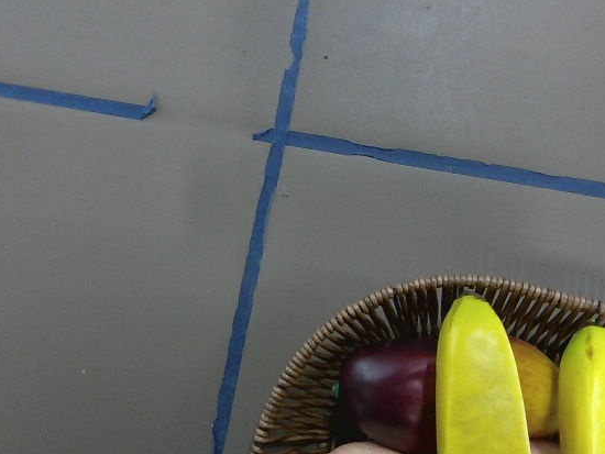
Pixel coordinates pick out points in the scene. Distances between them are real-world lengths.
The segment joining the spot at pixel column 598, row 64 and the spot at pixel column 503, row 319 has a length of 174 mm.
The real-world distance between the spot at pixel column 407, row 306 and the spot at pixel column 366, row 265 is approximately 48 mm.
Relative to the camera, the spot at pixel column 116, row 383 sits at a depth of 323 mm.
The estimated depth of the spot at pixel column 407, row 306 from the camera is 275 mm.
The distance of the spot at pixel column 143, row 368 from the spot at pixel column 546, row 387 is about 232 mm.
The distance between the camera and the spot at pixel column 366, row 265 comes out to 315 mm.
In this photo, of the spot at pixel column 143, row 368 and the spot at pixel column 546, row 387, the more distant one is the spot at pixel column 143, row 368.
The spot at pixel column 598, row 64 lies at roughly 312 mm from the camera.
